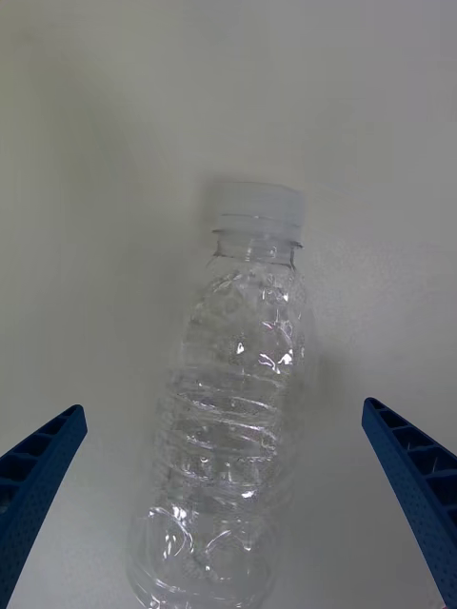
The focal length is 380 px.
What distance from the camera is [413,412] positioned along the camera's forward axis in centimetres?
17.2

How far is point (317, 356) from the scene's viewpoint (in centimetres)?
17.3

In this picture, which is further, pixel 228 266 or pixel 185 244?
pixel 185 244

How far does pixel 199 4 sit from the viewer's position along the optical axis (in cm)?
16.1

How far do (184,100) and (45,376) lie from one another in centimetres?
14.5

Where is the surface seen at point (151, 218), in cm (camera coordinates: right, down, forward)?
(-3.5, -4.1, 17.2)

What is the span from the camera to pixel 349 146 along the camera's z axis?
0.165 metres

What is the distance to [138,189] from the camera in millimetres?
171

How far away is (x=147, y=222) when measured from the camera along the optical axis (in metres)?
0.172

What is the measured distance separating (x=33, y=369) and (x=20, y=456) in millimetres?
78

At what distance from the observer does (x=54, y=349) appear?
0.589 ft

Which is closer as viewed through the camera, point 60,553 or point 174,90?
point 174,90

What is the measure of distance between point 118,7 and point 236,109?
0.068 metres

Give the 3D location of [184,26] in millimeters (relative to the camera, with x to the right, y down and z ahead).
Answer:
(-19, -123, 162)

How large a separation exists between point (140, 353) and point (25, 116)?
121 millimetres

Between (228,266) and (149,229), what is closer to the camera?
(228,266)

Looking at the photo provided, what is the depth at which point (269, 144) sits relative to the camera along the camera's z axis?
0.167 metres

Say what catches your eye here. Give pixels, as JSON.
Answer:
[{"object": "clear crinkled PET bottle", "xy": [238, 408]}]
